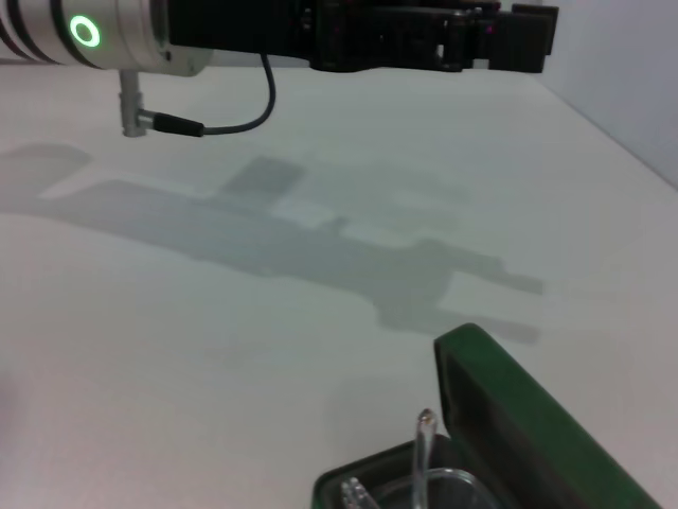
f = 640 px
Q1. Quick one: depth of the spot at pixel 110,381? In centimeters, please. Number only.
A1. 29.7

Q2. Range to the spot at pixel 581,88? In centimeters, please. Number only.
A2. 61.4

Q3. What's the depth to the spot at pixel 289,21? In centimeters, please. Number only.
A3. 25.3

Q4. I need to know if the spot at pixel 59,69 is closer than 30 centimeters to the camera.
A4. no

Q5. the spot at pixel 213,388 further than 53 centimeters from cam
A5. no

